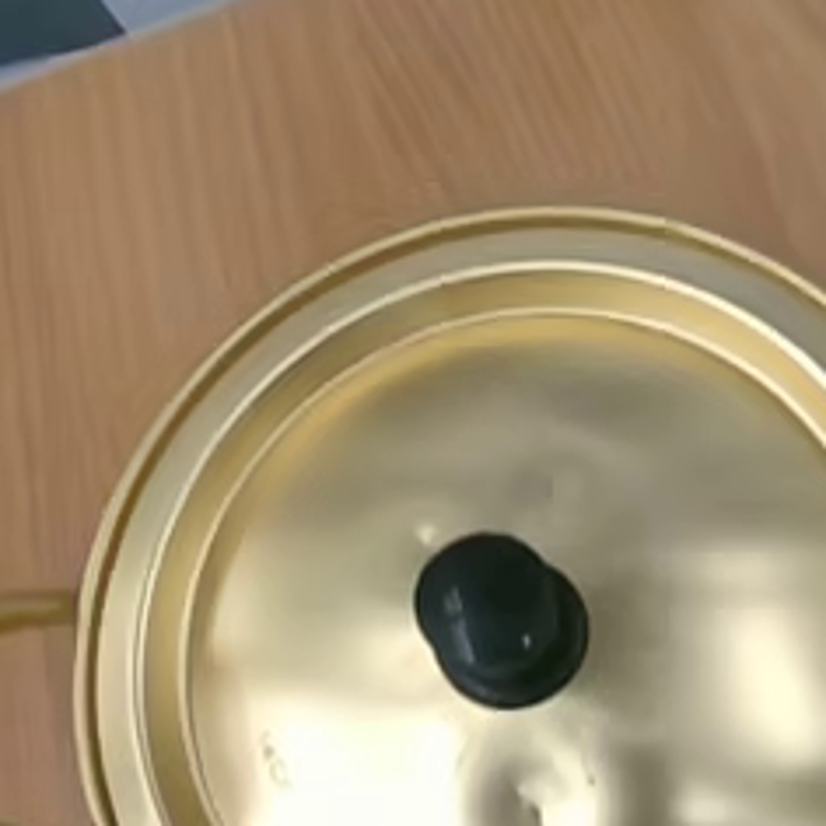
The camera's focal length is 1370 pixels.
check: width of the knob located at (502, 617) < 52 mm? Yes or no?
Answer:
yes
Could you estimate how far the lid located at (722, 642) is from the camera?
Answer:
243 mm
